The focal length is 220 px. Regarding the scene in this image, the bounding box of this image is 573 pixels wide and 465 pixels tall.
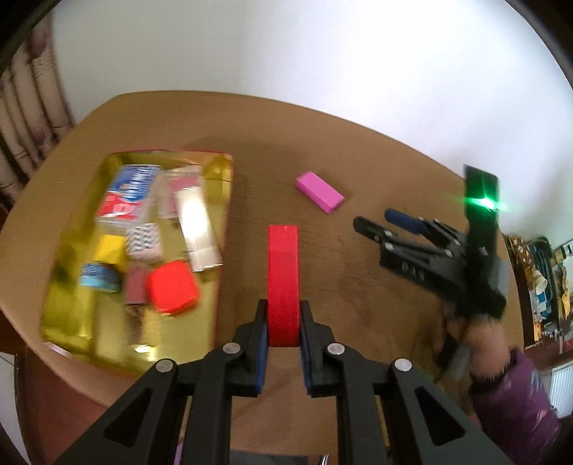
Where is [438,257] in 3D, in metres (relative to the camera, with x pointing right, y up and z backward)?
(0.118, -0.010, -0.141)

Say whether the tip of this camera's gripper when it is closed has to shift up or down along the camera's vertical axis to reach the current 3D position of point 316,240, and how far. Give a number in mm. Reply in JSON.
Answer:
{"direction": "up", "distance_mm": 39}

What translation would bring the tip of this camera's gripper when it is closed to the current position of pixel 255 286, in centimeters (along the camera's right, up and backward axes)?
(-2.7, -0.4, -7.2)

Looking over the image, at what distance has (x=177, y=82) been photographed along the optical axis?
1.282ft

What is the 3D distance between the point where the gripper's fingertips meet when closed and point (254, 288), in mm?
76

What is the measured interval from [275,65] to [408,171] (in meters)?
0.353

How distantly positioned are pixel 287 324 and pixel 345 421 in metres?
0.059

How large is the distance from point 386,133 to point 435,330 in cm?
46.4

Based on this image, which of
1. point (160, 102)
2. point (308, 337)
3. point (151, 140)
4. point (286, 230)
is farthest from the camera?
point (160, 102)

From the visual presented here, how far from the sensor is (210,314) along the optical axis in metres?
0.182

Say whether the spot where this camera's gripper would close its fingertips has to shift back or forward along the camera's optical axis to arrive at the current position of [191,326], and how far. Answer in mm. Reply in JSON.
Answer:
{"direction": "forward", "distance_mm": 43}

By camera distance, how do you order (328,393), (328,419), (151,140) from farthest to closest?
(151,140), (328,419), (328,393)

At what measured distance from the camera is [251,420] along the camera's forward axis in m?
0.143

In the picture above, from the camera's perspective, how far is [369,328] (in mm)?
200

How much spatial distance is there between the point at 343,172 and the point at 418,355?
0.859ft

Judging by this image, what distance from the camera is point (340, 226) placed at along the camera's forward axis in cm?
25.2

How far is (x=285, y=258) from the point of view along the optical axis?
111 millimetres

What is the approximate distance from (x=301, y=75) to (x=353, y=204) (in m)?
0.336

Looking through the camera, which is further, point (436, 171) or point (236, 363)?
point (436, 171)

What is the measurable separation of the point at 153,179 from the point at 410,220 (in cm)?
27.6

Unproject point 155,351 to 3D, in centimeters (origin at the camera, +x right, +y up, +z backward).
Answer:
(-11.5, -9.4, -15.5)

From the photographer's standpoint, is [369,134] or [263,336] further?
[369,134]

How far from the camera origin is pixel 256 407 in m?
0.150

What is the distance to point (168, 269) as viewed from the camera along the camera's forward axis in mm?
174

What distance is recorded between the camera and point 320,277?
21.8cm

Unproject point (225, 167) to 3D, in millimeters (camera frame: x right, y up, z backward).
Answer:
(-71, 92, -245)

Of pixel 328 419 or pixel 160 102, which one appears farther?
pixel 160 102
